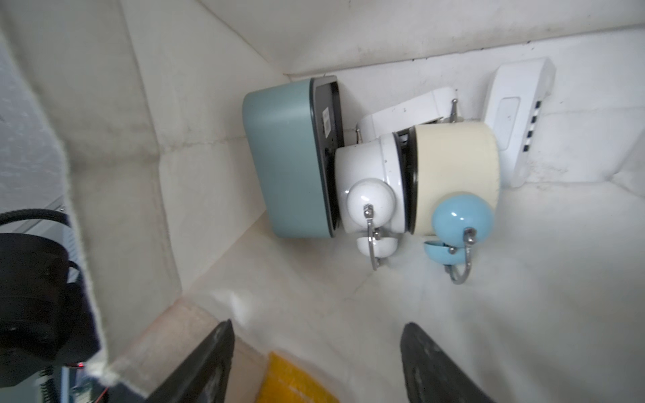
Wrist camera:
how far behind the spot at pixel x=124, y=104, depth-wise, is the cream round twin-bell alarm clock located at x=454, y=163?
(A) 14 cm (B) 7 cm (C) 61 cm (D) 29 cm
Answer:
B
Could you estimate how far the spot at pixel x=113, y=84 is from the camera?
(A) 8 cm (B) 24 cm (C) 13 cm
Answer:
A
I'd like the distance from the camera to the white round twin-bell alarm clock located at x=367, y=160.
(A) 18 cm (B) 29 cm
Answer:
A
Which sits in front relative to the camera, the flat white rectangular clock located at x=516, y=118 or the spot at pixel x=282, y=103?
(A) the spot at pixel x=282, y=103 (B) the flat white rectangular clock located at x=516, y=118
Answer:
A
Need depth of the spot at pixel x=373, y=206 from the camera.
(A) 8 cm (B) 15 cm
Answer:
B
Which is further off, the spot at pixel x=364, y=100 or the teal rectangular clock located at x=279, y=157?
(A) the teal rectangular clock located at x=279, y=157 (B) the spot at pixel x=364, y=100
Answer:
B
